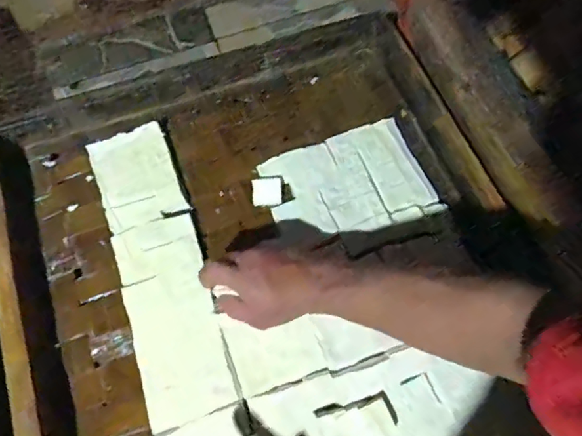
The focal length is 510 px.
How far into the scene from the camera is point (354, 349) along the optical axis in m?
0.607

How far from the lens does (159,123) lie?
0.711 meters

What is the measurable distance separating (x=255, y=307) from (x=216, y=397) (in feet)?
0.386

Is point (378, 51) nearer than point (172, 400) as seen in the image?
No

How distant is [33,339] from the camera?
0.606 m

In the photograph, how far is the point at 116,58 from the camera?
3.067 feet

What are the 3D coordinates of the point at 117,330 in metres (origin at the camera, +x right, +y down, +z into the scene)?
(-0.213, 0.137, 0.630)

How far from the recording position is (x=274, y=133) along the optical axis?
29.49 inches

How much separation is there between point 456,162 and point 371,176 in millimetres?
108

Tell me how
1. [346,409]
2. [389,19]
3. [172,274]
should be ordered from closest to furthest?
[346,409], [172,274], [389,19]

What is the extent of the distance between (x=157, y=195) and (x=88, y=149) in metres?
0.124

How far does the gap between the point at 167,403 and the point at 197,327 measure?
3.47 inches

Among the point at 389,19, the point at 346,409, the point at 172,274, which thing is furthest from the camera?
the point at 389,19

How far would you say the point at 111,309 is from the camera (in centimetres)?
63.6

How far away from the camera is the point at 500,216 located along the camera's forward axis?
653 millimetres

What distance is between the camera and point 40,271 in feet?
2.117

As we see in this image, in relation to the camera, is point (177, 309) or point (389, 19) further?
point (389, 19)

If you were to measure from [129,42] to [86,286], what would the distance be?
20.06 inches

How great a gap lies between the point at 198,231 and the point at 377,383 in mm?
281

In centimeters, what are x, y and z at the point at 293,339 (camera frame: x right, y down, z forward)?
(0.2, 13.9, 60.4)

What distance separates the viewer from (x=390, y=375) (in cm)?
59.4

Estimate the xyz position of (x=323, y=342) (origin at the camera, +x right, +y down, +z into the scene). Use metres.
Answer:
(0.036, 0.143, 0.606)

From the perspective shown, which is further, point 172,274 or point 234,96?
point 234,96
